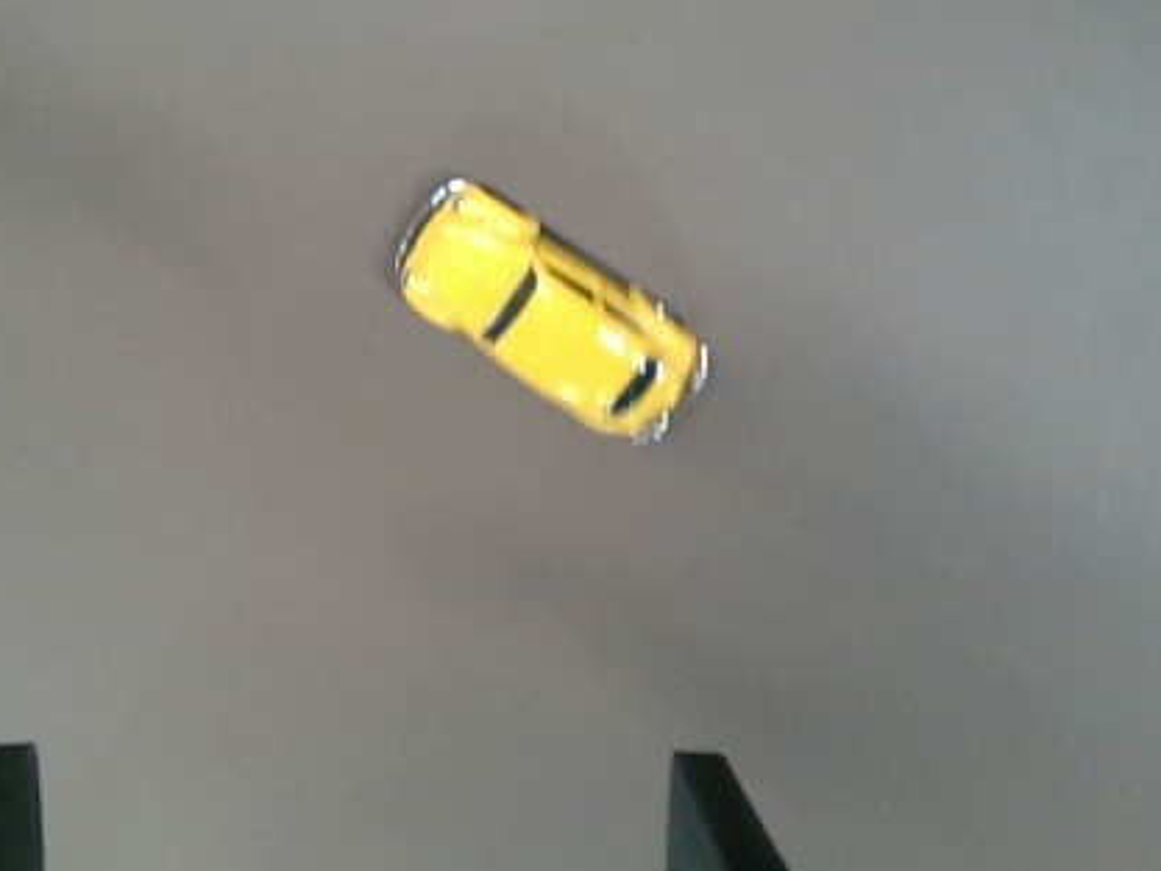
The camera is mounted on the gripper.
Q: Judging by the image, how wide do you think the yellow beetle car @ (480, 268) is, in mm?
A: Approx. 48 millimeters.
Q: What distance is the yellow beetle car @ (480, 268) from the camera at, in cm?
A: Approx. 35 centimeters.
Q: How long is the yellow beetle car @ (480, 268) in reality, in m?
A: Approx. 0.11 meters.
